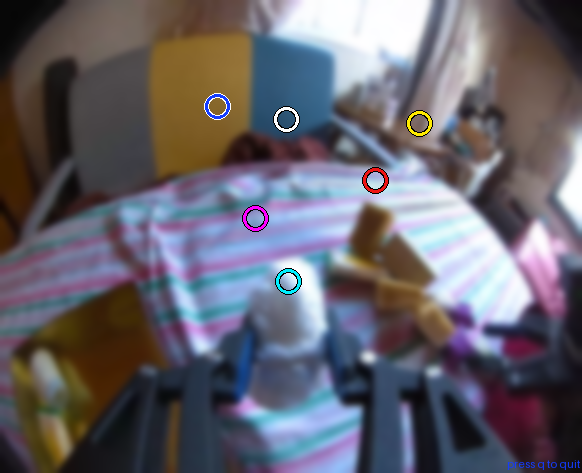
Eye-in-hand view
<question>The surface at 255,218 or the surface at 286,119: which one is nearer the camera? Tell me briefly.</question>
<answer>The surface at 255,218, by the look of it.</answer>
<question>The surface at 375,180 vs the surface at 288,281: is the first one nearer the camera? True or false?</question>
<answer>false</answer>
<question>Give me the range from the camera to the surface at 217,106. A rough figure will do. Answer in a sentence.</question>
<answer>The surface at 217,106 sits about 0.65 m away.</answer>
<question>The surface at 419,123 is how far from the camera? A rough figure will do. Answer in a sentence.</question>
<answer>I'd say 1.17 m.</answer>
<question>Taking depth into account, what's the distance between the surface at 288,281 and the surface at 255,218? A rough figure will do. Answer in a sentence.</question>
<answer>The distance is about 0.26 m.</answer>
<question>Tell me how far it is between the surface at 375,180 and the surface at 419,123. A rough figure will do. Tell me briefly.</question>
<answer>Roughly 1.20 m in a straight line.</answer>
